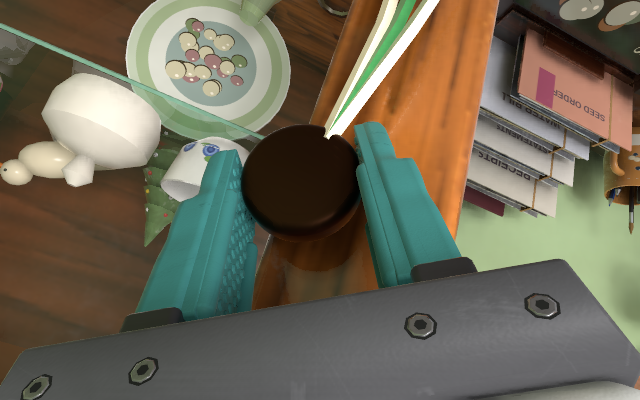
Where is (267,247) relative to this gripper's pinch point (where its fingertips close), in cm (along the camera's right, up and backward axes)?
(-1.4, -3.0, -0.6)

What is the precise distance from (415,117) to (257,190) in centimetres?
8.0

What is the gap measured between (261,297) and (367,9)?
0.147m

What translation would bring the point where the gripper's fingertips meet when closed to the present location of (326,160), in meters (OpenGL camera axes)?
(0.009, 0.002, 0.017)

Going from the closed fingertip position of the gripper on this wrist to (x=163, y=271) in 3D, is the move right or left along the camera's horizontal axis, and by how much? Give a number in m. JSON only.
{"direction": "left", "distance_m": 0.031}

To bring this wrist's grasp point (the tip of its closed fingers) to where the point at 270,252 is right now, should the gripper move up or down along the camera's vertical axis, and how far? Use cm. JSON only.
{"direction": "down", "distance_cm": 3.2}

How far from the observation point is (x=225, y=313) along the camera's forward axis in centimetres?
10.2

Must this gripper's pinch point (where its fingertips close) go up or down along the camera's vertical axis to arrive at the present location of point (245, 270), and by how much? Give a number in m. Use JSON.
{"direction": "down", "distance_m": 0.034}

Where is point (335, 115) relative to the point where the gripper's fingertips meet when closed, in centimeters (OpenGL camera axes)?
(1.2, 1.8, 1.1)

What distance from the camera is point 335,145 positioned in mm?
138

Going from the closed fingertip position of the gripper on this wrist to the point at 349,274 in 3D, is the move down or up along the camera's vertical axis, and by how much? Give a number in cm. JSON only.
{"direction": "down", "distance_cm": 3.9}

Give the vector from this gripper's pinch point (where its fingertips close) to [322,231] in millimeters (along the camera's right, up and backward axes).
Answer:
(7, -22, 23)

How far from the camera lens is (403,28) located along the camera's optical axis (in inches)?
6.17

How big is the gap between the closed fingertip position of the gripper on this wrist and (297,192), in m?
0.023

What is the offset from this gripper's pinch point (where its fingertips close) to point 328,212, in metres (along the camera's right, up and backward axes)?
(0.009, -0.016, 0.024)

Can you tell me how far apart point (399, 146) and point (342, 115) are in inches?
1.51

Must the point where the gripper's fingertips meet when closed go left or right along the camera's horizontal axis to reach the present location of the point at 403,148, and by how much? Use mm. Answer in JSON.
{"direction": "right", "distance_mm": 41}

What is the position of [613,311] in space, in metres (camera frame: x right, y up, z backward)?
(0.580, -0.220, -0.800)

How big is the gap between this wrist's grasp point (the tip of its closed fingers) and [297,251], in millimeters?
32

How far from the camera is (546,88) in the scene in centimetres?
60.7
